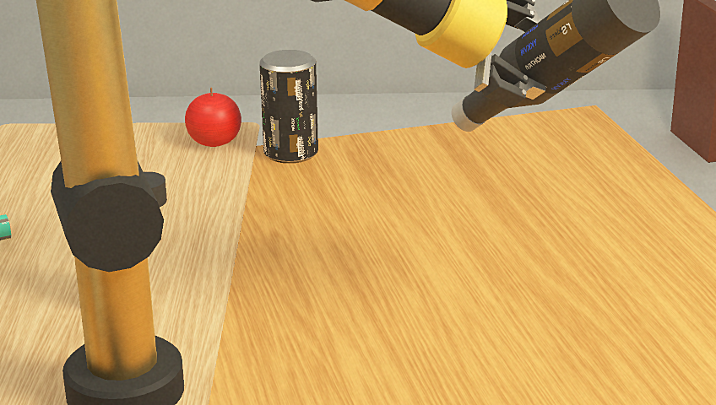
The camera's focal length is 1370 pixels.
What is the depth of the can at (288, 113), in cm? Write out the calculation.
Real span ≈ 13.3 cm
Edge pixels: (287, 50), (290, 163)
Apparent span = sqrt((290 - 287)^2 + (163 - 50)^2) = 113 px
Distance = focal length * real span / apparent span = 1370 * 13.3 / 113 = 161.2 cm
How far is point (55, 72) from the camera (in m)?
1.035
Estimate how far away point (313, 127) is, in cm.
161.7
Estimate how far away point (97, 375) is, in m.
1.158
